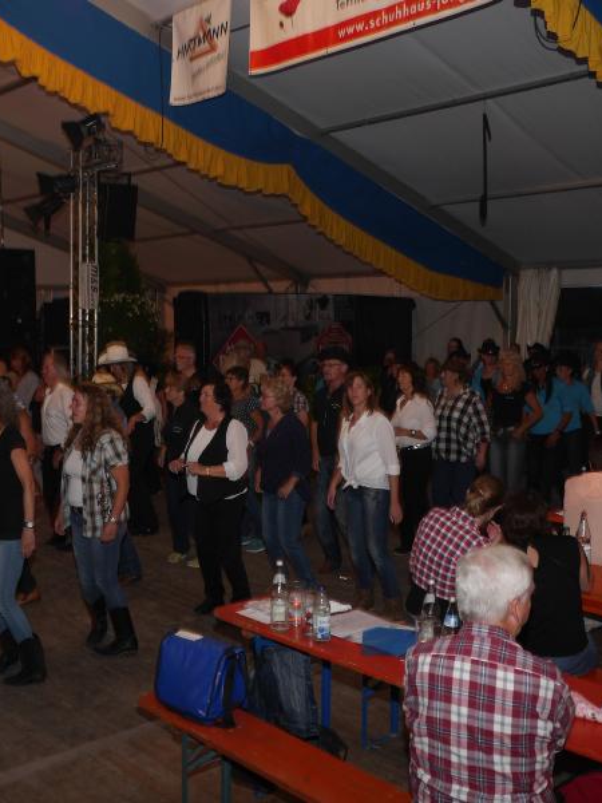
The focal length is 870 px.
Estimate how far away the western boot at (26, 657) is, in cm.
488.9
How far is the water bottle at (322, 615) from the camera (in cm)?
344.0
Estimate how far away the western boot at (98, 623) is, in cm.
540.0
